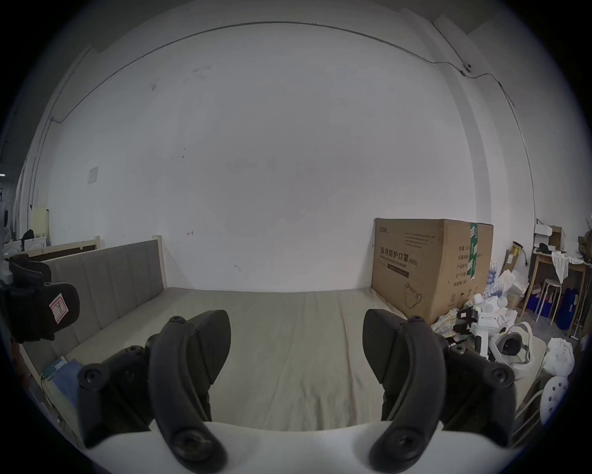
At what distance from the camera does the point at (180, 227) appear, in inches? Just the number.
40.4
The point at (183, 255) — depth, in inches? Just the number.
41.1
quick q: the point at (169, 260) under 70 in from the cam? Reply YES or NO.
YES.
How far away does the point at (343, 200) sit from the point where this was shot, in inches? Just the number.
42.7
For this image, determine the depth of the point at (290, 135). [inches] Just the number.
39.9
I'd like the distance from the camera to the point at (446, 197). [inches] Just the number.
43.7
